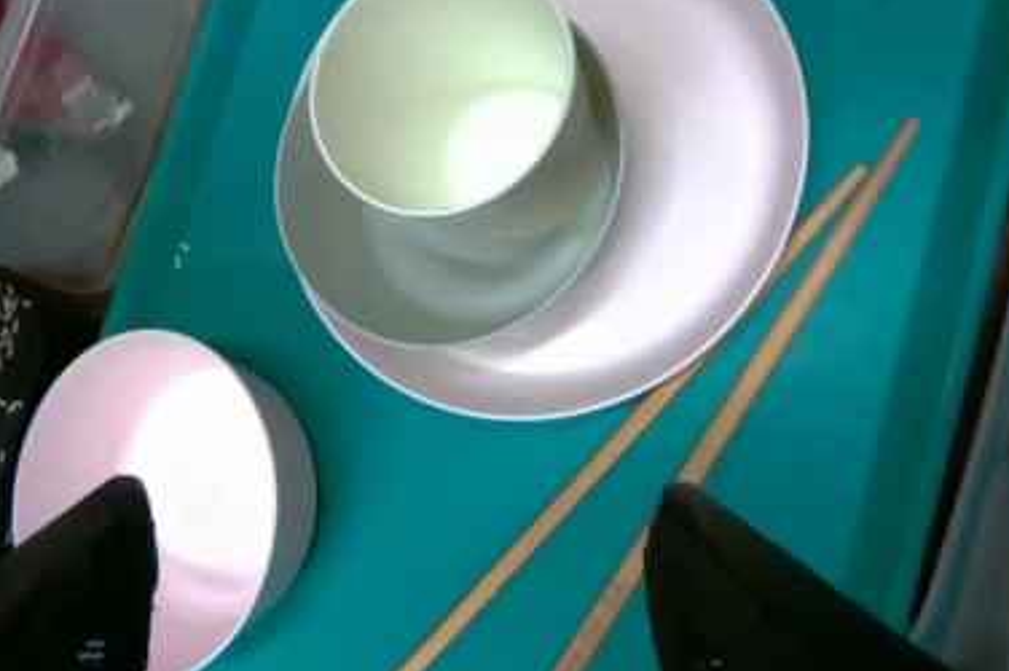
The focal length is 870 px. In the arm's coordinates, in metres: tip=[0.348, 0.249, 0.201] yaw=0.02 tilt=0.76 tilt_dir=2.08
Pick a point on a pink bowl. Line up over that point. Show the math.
Pink bowl: at (178, 484)
Spot straight below the gripper: (661, 456)
Offset right in the picture ≈ -0.183 m
Offset up in the picture ≈ -0.015 m
Picture right, in the arm's axes = (cos(yaw), sin(yaw)) = (cos(0.02), sin(0.02)) = (1.000, 0.020)
Picture up, in the arm's axes = (-sin(yaw), cos(yaw)) = (-0.020, 1.000)
Move = offset right × picture right + offset up × picture up = -0.183 × (1.000, 0.020) + (-0.015) × (-0.020, 1.000) = (-0.183, -0.019) m
New position = tip + move = (0.348, 0.249) + (-0.183, -0.019) = (0.165, 0.230) m
Length of the move = √((-0.183)² + (-0.019)²) = 0.184 m
Already lined up (within 0.02 m)? 0.184 ≥ 0.02, so no
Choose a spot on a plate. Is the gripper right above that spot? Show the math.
Plate: at (715, 135)
Spot straight below the gripper: (661, 456)
Offset right in the picture ≈ 0.023 m
Offset up in the picture ≈ 0.101 m
Picture right, in the arm's axes = (cos(yaw), sin(yaw)) = (cos(0.02), sin(0.02)) = (1.000, 0.020)
Picture up, in the arm's axes = (-sin(yaw), cos(yaw)) = (-0.020, 1.000)
Move = offset right × picture right + offset up × picture up = 0.023 × (1.000, 0.020) + 0.101 × (-0.020, 1.000) = (0.021, 0.101) m
New position = tip + move = (0.348, 0.249) + (0.021, 0.101) = (0.369, 0.350) m
Length of the move = √(0.021² + 0.101²) = 0.103 m
Lined up (within 0.02 m)? 0.103 ≥ 0.02, so no
